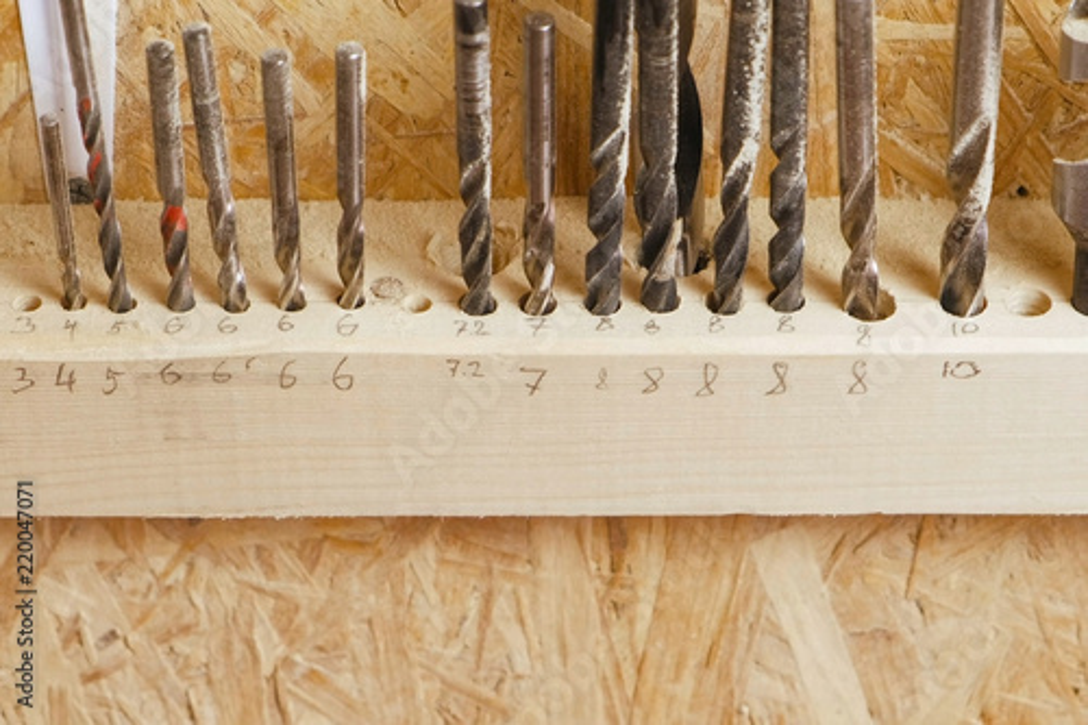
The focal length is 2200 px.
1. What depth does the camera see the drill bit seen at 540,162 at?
51.4 centimetres.
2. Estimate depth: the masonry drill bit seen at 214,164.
51.5 centimetres.
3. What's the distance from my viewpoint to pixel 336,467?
52.8 centimetres.
